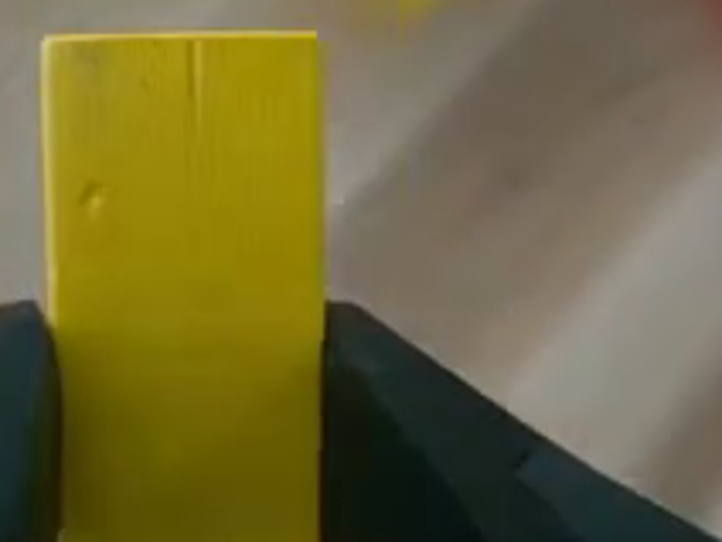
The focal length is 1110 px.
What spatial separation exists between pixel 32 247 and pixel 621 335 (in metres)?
0.114

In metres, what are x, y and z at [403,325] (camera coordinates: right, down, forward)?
(0.007, 0.010, 0.209)

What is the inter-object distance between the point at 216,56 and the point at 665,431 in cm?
15.8

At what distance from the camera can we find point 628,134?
240 mm

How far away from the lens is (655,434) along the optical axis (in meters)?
0.227

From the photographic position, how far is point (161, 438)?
0.314 feet

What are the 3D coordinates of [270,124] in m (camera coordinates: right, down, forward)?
(-0.008, -0.012, 0.095)

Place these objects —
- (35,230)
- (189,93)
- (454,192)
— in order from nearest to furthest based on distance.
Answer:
(189,93) → (35,230) → (454,192)

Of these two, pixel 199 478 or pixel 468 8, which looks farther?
pixel 468 8

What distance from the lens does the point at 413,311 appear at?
21.1 centimetres

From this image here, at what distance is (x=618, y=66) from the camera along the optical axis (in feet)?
0.798

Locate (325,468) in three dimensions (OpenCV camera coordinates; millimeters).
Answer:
(-3, 16, 92)

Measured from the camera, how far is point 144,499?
9.6cm

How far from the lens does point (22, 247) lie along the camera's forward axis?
180mm

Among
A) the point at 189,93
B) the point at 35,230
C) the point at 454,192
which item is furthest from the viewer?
the point at 454,192

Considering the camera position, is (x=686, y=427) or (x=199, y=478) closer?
(x=199, y=478)

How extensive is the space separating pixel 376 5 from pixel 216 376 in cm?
14.0

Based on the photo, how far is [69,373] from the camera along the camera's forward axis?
0.093 metres

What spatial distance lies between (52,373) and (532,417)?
0.140 metres

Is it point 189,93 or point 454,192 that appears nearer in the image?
point 189,93

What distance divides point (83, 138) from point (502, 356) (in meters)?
0.136

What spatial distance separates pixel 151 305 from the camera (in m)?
0.094
